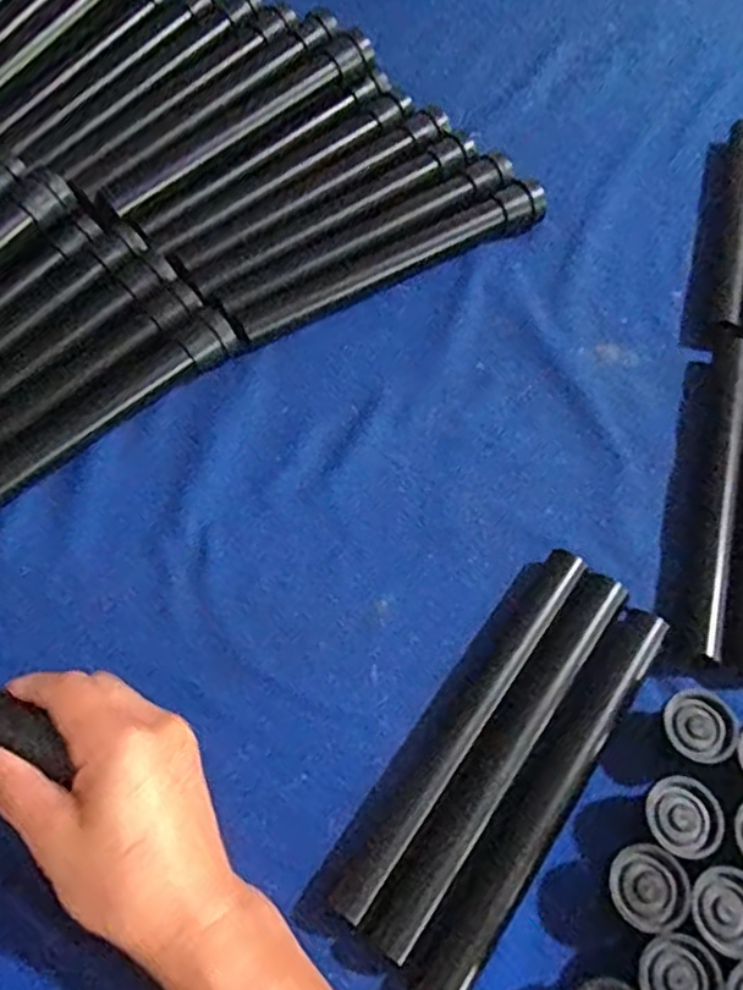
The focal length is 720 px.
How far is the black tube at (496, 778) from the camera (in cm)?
37.4
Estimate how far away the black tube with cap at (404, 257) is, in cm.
52.3
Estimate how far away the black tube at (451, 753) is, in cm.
38.8
